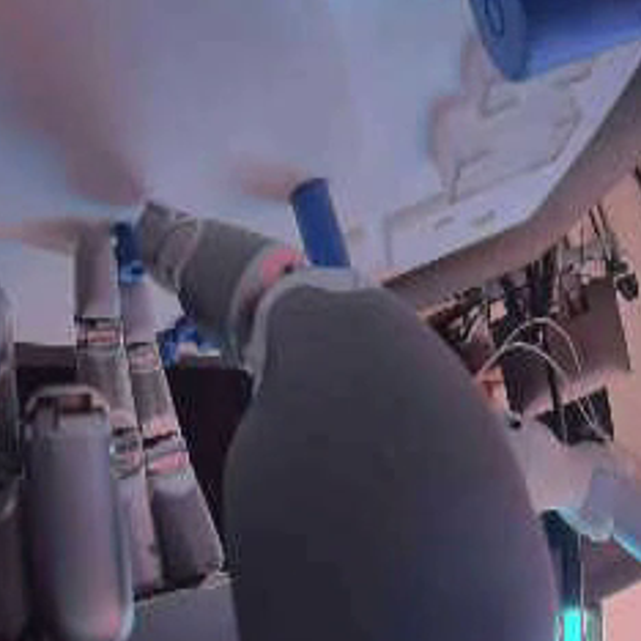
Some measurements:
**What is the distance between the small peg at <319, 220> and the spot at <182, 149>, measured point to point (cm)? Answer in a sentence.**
Measured in 3D, the distance from the small peg at <319, 220> to the spot at <182, 149> is 5.5 cm.

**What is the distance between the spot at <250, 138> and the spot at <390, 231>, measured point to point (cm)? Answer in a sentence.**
Measured in 3D, the distance from the spot at <250, 138> to the spot at <390, 231> is 14.8 cm.

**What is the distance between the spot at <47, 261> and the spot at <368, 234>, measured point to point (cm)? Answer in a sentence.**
Measured in 3D, the distance from the spot at <47, 261> to the spot at <368, 234> is 18.8 cm.

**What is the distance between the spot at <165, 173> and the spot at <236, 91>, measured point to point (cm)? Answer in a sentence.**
Measured in 3D, the distance from the spot at <165, 173> to the spot at <236, 91> is 3.3 cm.

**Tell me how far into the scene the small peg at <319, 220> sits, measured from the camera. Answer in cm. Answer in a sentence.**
The distance between the lens and the small peg at <319, 220> is 13.8 cm.

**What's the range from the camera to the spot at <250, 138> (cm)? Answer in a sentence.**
The range from the camera to the spot at <250, 138> is 11.6 cm.

